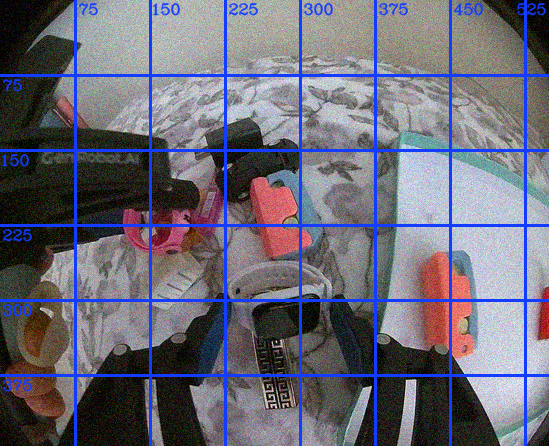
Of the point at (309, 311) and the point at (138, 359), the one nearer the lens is the point at (138, 359).
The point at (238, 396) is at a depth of 118 millimeters.
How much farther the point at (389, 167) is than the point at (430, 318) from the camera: 61 millimeters.
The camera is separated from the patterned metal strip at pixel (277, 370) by 112 millimeters.
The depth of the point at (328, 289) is 109 millimeters.
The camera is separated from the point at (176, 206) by 112 millimeters.
